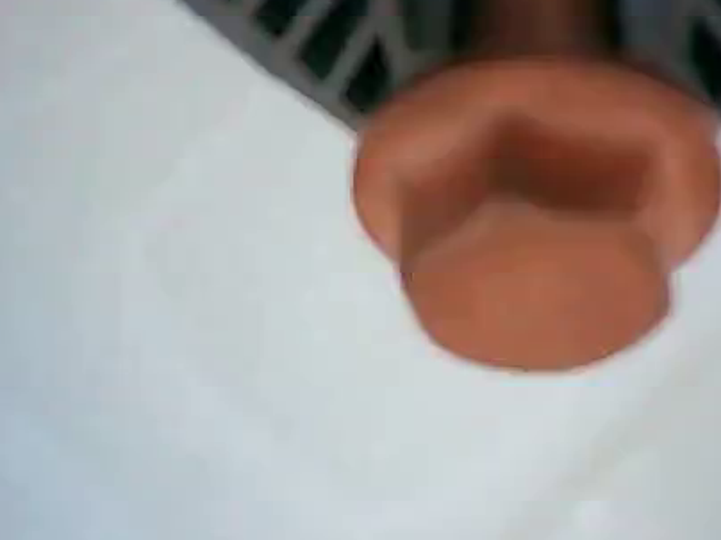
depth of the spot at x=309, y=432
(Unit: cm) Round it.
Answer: 22 cm
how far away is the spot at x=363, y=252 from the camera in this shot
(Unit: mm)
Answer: 211 mm
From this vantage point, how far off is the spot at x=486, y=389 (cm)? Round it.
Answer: 22 cm
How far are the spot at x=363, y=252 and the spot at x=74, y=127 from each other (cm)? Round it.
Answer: 8 cm
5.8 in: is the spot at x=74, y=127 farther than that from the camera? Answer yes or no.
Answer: yes
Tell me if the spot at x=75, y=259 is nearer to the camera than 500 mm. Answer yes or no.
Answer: yes
